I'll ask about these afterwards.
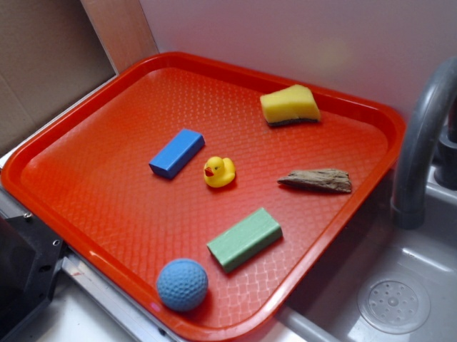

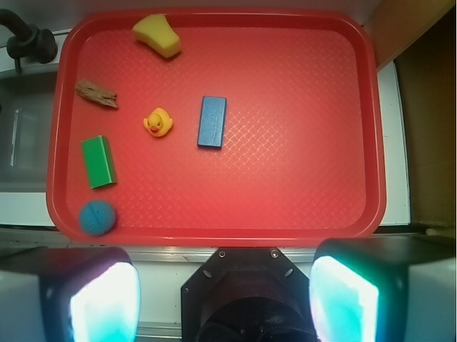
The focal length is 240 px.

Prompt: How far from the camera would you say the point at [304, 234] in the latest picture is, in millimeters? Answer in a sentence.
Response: It's roughly 282 mm from the lens.

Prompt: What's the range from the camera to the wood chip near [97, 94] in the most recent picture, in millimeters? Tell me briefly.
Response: Depth: 299 mm.

